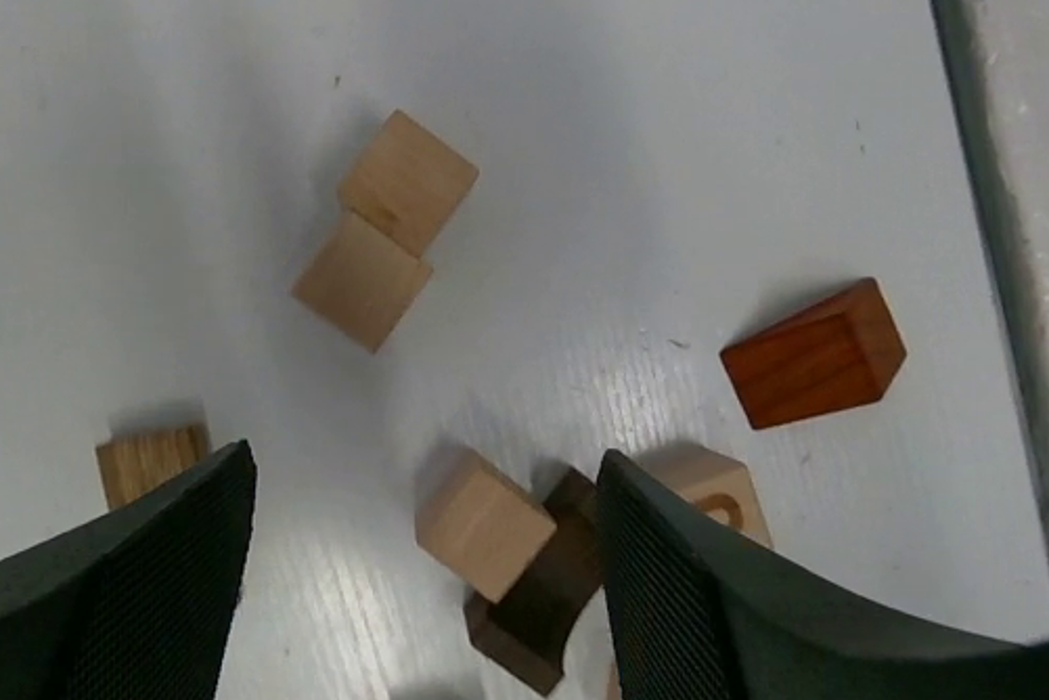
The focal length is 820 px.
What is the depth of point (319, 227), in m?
0.257
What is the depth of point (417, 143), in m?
0.228
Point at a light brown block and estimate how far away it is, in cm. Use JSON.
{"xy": [151, 464], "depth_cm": 24.5}
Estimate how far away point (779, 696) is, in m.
0.063
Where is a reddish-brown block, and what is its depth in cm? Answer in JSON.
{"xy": [811, 355], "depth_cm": 25.1}
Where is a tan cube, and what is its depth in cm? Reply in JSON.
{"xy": [482, 520], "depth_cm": 23.7}
